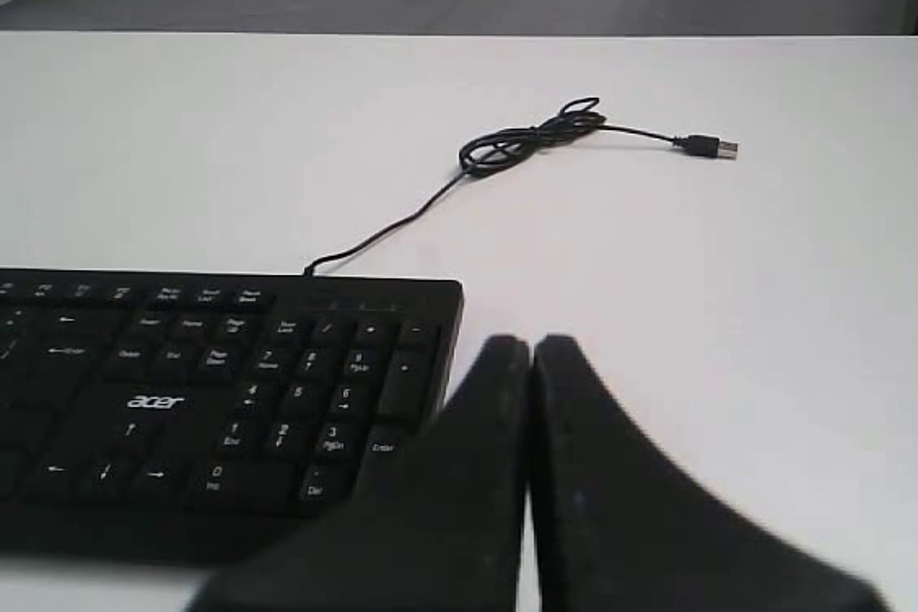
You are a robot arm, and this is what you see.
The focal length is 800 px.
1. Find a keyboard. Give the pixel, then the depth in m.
(228, 397), 0.305 m
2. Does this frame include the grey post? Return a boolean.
false
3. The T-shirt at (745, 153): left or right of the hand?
not in view
